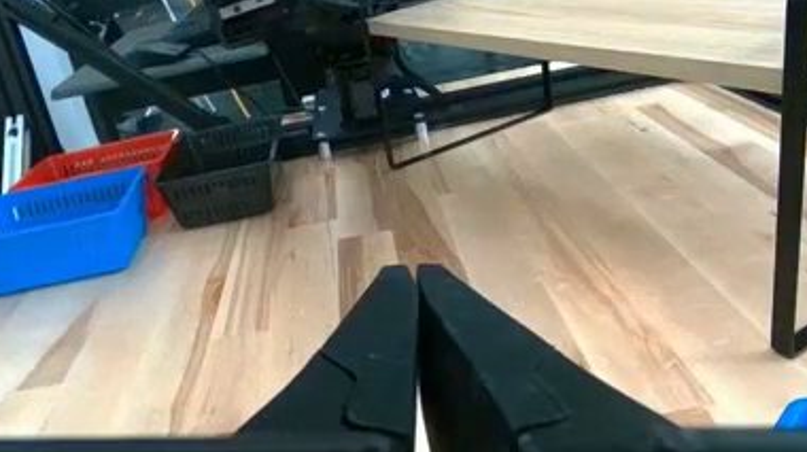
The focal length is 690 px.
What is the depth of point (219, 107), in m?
1.142
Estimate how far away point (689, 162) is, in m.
0.563
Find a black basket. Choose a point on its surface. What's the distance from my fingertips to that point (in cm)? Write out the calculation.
Where the fingertips would meet: at (421, 295), depth: about 10.9 cm
Black basket: at (219, 175), depth: about 61.2 cm
Forward = object depth - fingertip depth = 61.2 - 10.9 = 50.3 cm
Right of the fingertips: about -12.9 cm
Down from the fingertips: about -2.1 cm
Distance = sqrt(forward^2 + right^2 + down^2) = sqrt(50.3^2 + (-12.9)^2 + (-2.1)^2) = 52.0 cm
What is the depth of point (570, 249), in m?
0.472
